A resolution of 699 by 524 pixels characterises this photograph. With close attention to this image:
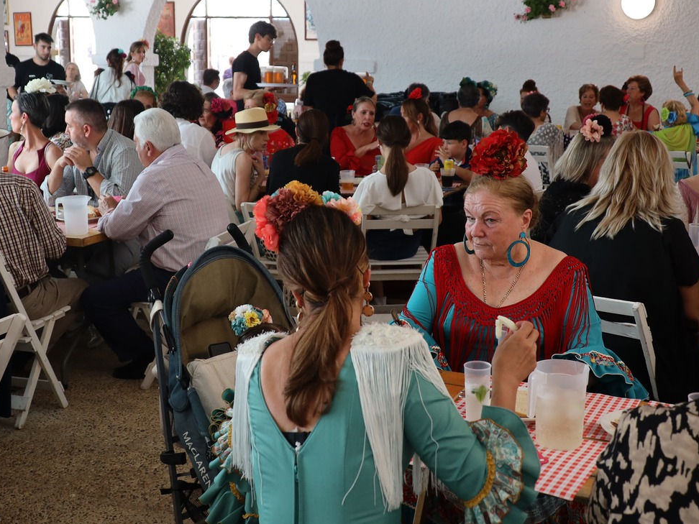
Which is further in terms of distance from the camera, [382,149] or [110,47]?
[110,47]

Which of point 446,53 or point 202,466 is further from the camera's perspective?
point 446,53

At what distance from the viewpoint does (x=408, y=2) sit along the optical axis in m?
10.7

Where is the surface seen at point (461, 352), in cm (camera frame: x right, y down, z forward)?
(32, 26, 277)

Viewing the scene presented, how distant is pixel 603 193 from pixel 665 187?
0.21 m

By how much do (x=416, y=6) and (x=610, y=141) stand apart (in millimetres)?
6785

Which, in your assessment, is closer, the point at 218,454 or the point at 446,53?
the point at 218,454

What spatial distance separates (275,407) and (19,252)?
278 cm

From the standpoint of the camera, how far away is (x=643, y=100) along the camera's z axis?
8.36 m

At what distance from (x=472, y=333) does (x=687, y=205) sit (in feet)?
7.28

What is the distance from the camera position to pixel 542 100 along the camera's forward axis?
751 cm

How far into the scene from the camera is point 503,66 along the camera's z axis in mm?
10440

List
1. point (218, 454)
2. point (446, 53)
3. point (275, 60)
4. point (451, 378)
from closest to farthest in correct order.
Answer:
1. point (218, 454)
2. point (451, 378)
3. point (446, 53)
4. point (275, 60)

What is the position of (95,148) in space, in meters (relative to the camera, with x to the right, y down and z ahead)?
(-1.44, -0.64, 5.44)

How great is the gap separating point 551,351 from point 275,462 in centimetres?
114

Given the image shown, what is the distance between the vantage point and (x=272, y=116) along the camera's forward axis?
764 cm

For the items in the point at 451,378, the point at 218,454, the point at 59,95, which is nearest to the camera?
the point at 218,454

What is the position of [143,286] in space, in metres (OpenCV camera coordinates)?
(-1.00, 0.12, 4.70)

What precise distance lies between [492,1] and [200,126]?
487cm

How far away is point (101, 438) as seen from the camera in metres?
4.09

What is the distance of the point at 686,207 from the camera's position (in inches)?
174

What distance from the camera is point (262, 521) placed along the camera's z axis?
1.90 metres

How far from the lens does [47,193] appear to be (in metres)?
5.43
